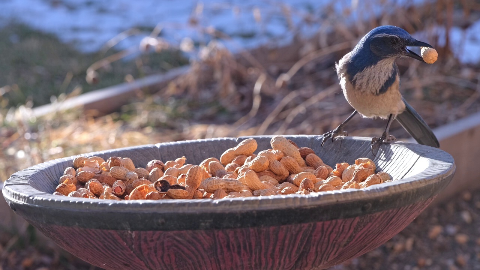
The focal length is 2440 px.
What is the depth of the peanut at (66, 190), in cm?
236.9
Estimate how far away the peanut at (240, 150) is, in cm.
247.6
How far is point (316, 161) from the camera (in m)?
2.47
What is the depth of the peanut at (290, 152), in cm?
246.3
